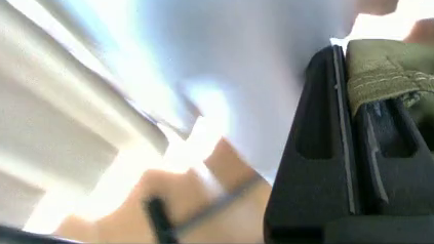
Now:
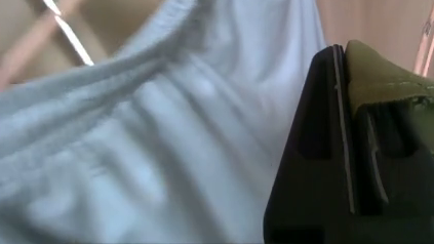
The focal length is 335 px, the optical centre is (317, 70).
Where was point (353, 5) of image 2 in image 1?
out of view
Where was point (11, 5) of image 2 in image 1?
out of view
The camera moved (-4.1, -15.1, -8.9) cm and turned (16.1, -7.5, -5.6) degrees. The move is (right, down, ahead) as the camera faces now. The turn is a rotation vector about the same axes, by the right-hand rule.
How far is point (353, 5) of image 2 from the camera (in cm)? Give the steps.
Same point in image 1: out of view, so can't triangulate
Depth by eye ~ 54.6 cm
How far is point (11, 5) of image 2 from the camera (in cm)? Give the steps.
Same point in image 1: out of view, so can't triangulate
Depth by eye ~ 36.3 cm
